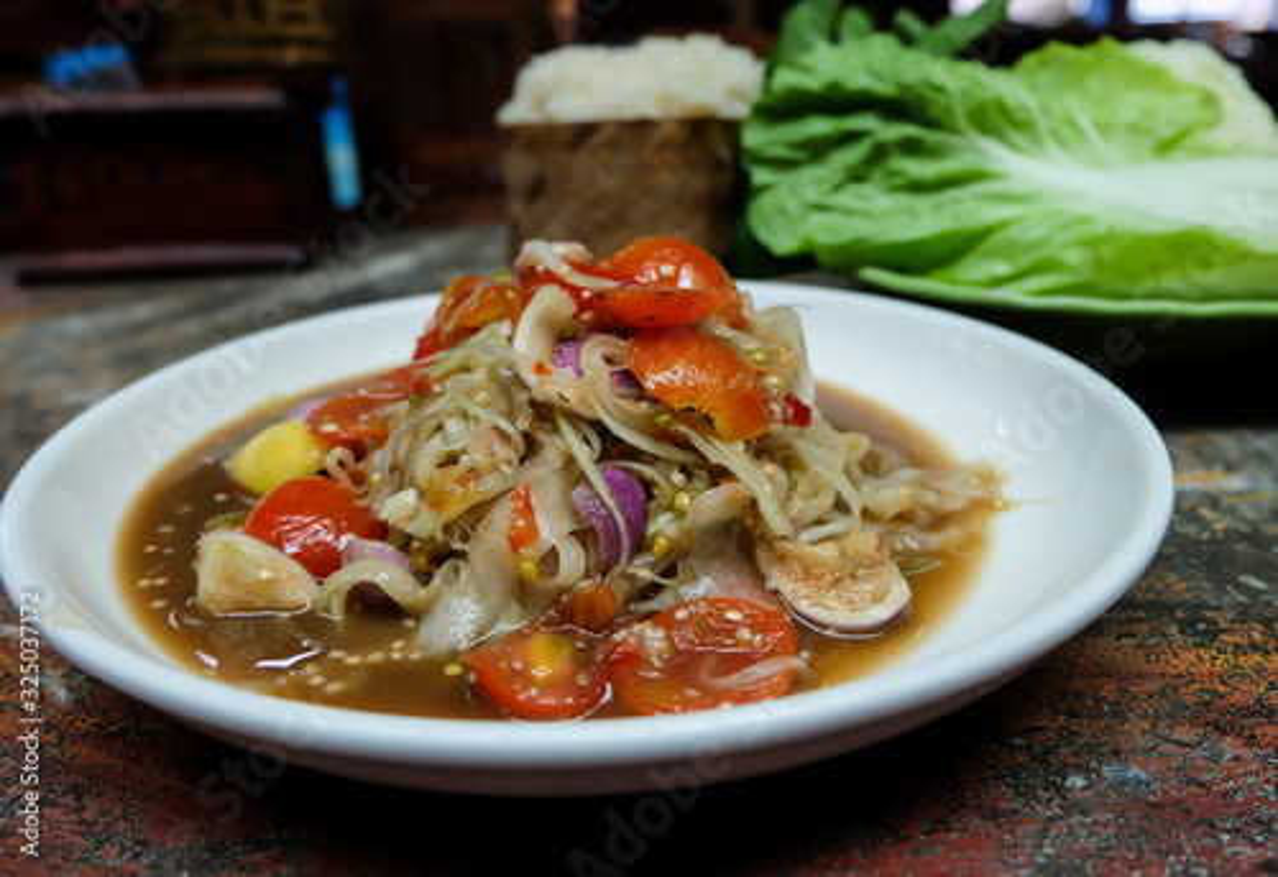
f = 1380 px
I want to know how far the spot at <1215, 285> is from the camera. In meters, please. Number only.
0.403
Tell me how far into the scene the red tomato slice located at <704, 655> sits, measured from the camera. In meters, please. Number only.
0.269
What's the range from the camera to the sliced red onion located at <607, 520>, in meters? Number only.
0.292
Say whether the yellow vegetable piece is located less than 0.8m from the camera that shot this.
Yep
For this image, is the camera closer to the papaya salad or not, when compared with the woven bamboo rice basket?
Yep
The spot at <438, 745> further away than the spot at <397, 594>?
Nope
